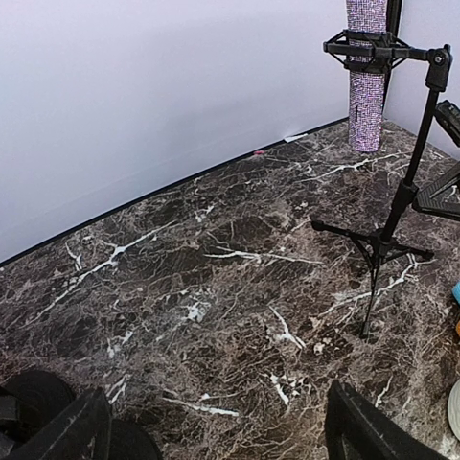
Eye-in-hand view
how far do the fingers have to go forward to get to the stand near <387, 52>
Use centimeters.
approximately 23.5 cm

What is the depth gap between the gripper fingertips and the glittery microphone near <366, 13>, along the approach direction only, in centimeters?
approximately 24.5 cm

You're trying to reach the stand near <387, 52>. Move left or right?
right

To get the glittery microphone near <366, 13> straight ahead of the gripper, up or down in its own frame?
up

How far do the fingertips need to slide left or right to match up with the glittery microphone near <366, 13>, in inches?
5.7 in right

